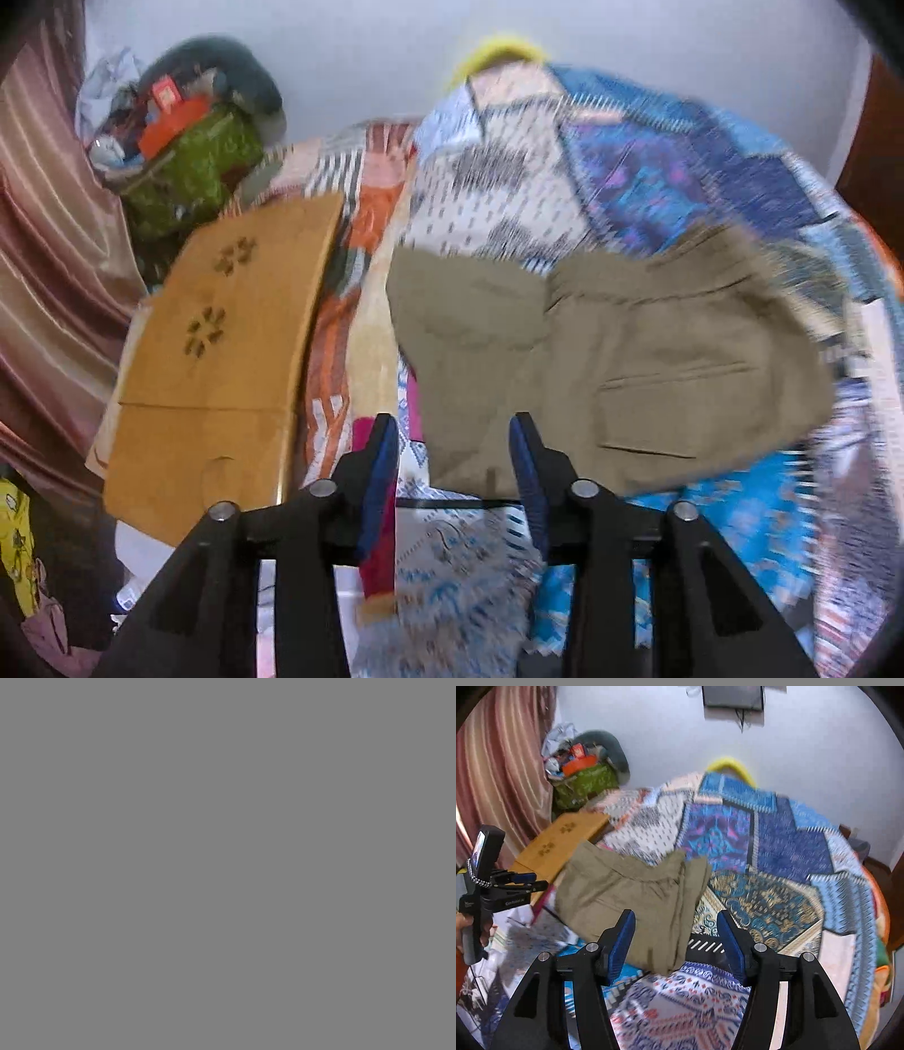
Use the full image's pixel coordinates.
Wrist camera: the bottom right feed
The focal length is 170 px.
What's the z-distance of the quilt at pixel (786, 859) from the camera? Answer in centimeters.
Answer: 34.3 centimeters
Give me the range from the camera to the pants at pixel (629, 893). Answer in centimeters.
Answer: 26.6 centimeters
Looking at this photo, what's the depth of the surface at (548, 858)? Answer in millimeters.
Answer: 487 millimeters
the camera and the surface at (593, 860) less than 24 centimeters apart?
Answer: no
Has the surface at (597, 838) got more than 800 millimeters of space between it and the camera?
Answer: no
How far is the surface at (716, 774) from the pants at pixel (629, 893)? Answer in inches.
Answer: 21.1 inches
